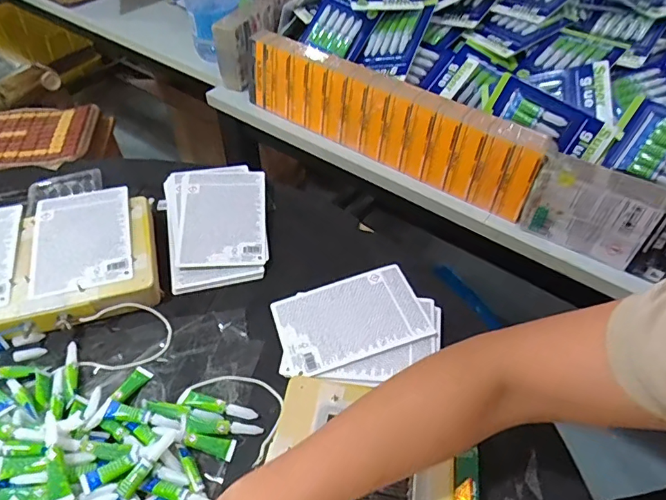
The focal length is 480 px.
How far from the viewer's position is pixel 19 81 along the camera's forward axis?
129.3 cm

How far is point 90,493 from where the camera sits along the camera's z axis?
42.3 cm

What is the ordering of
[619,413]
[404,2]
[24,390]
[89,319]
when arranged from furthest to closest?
[404,2] > [89,319] > [24,390] > [619,413]

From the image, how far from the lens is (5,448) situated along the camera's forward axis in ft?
1.431

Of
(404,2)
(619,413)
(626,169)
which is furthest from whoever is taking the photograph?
(404,2)

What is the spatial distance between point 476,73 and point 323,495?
0.636m

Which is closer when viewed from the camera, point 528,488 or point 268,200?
point 528,488

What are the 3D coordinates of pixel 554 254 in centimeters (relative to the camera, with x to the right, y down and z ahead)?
(30.1, 0.7, 65.3)

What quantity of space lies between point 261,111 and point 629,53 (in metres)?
0.587

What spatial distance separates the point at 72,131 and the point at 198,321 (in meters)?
0.739

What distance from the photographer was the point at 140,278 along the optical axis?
572 mm

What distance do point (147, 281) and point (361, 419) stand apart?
1.108 feet

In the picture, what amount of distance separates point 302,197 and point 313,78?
20.8cm

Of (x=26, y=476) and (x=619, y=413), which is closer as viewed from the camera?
(x=619, y=413)

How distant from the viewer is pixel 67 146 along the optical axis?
1044 mm

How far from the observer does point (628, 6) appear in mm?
764

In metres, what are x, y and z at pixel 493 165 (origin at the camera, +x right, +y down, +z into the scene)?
(0.218, -0.116, 0.656)

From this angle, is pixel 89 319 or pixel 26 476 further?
pixel 89 319

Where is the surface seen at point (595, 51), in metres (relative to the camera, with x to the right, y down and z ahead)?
(0.387, -0.293, 0.709)

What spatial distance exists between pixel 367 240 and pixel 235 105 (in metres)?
0.407

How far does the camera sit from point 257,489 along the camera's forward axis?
329mm

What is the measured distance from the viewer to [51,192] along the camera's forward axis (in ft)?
2.338

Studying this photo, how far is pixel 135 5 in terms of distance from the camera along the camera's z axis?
1190 mm
